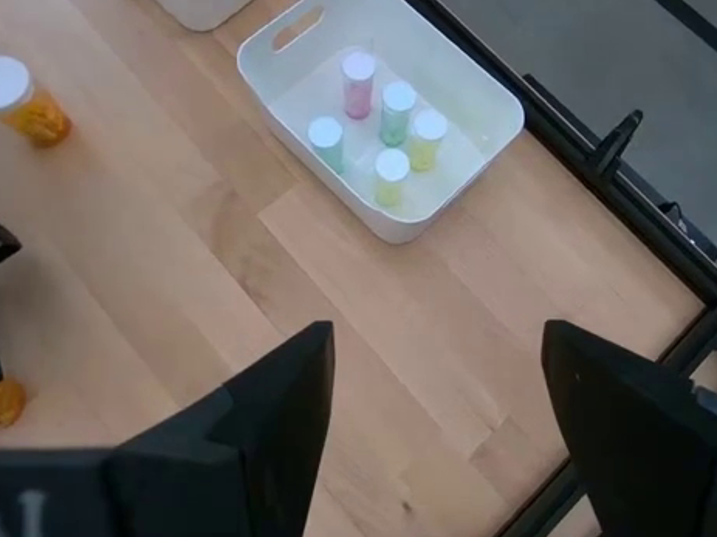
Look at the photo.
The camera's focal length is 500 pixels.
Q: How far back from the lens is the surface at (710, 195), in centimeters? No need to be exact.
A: 135 cm or so.
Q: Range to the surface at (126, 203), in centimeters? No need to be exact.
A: About 43 cm from the camera.
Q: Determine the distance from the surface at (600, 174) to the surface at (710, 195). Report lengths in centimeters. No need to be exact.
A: I get 122 cm.
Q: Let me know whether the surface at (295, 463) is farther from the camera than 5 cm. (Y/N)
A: Y
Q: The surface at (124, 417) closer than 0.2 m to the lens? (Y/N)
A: N
